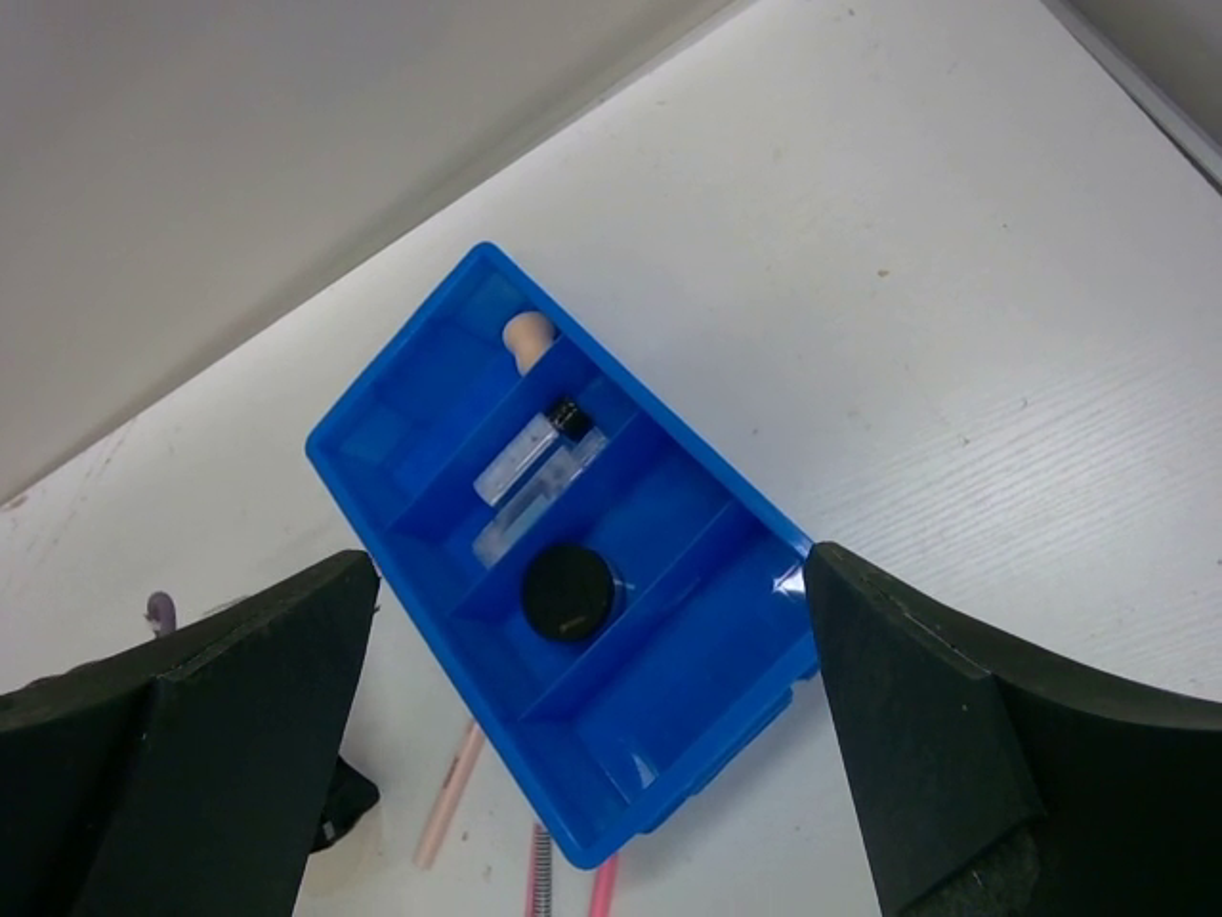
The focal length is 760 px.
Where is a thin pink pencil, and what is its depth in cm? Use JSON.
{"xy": [455, 793], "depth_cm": 49.8}
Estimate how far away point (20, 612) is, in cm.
75.3
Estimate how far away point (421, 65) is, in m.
0.568
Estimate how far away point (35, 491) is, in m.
0.801
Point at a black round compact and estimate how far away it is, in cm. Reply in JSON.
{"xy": [569, 587], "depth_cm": 46.9}
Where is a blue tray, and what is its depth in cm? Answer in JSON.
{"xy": [613, 726], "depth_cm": 46.1}
